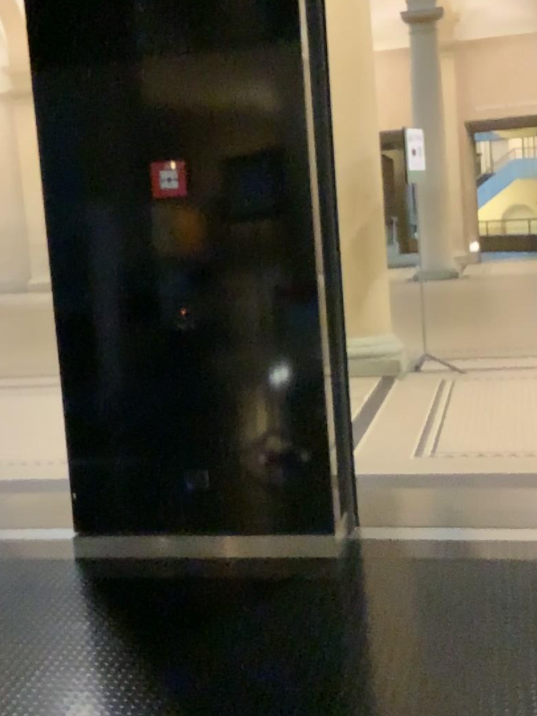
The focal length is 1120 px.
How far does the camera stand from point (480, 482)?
16.4 feet

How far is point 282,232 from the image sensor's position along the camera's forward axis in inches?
163

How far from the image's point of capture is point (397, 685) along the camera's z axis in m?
3.22

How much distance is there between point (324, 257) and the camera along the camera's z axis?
413 cm

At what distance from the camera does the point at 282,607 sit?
12.6 feet

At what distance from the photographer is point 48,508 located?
491 centimetres

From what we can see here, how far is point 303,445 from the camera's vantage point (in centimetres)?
426

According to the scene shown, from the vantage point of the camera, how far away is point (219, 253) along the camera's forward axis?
13.8 ft

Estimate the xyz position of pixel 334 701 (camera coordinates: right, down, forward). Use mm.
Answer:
(181, 948, 3141)

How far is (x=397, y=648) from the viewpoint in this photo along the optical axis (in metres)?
3.45

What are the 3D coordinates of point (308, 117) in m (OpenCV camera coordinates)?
(0.15, -0.91, 4.20)
